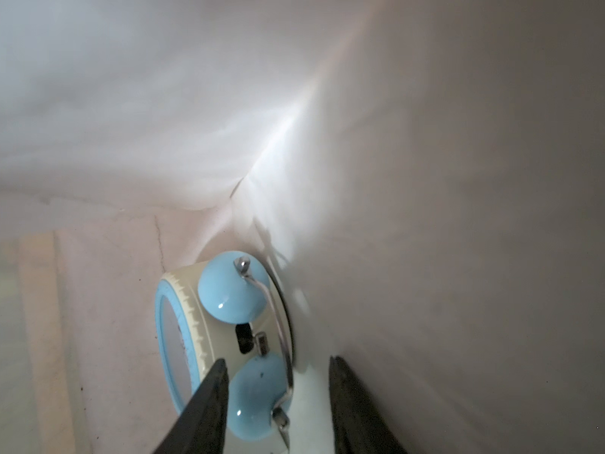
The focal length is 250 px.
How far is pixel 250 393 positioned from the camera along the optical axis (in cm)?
10.3

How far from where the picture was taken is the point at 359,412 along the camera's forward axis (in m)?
0.070

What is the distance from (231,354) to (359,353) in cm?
5.5

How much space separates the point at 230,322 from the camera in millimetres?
105

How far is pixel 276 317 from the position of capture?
113mm

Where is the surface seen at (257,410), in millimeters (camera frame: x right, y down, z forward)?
(-19, 70, 103)

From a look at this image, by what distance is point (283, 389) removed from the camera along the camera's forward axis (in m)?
0.110

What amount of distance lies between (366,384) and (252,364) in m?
0.049

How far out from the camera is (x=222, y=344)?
4.10 inches

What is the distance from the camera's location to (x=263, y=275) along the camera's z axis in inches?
4.82

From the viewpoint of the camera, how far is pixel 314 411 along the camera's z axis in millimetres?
117

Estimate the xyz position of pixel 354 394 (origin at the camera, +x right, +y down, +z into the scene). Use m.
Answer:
(0.015, 0.046, 0.076)

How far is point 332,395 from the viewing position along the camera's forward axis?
0.088m

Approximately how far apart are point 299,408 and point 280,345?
1.58 inches

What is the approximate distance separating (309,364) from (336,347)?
0.027 m

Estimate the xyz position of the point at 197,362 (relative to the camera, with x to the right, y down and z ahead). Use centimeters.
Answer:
(-4.3, 5.1, 9.9)

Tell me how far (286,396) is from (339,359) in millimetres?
38

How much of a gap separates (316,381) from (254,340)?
31mm
